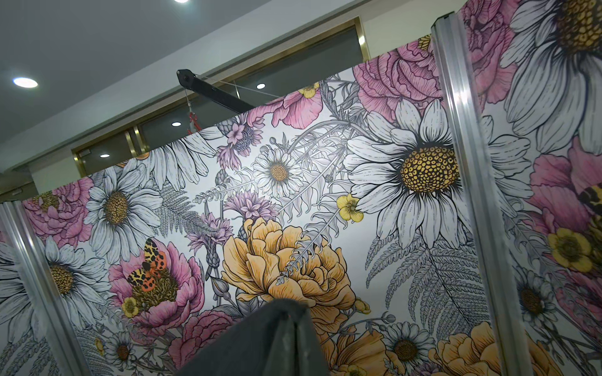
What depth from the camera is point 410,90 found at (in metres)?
0.440

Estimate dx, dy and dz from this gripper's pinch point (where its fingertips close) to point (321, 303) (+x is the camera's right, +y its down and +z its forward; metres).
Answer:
(0.068, 0.201, 0.443)

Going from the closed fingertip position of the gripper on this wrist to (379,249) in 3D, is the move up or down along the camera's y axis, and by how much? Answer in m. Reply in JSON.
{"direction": "down", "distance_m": 0.062}

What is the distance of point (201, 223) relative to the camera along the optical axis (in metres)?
0.571

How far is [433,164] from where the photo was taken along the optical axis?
452mm

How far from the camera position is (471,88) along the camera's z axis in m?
0.391

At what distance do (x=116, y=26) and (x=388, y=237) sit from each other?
2181mm

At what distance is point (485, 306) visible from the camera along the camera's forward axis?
472 mm

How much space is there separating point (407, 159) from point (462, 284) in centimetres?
29.0

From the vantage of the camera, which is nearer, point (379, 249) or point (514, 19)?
point (514, 19)

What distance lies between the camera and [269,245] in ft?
1.785

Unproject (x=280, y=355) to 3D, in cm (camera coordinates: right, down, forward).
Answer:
(-0.4, 4.6, 6.5)

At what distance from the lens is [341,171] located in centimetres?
48.9

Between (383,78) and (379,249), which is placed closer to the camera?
(383,78)

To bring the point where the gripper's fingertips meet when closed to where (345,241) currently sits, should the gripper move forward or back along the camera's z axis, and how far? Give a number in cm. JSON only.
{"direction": "forward", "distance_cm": 41.4}

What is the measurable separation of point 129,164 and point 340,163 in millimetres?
569

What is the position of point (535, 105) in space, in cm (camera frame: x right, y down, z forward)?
(33.5, -12.2, 29.5)

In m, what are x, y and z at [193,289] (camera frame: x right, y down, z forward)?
(-0.288, 0.242, 0.599)

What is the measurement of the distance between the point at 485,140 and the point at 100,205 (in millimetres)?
957

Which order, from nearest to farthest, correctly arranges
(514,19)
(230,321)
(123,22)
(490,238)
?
1. (514,19)
2. (490,238)
3. (230,321)
4. (123,22)

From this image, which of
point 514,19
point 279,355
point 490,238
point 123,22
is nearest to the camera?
point 279,355

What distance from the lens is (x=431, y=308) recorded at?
1.613ft

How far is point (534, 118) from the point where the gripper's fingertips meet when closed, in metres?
0.429

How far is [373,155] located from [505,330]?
44.9 cm

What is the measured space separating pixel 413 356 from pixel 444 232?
0.968ft

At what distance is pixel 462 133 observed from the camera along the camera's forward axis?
0.413m

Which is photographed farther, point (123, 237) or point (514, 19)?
point (123, 237)
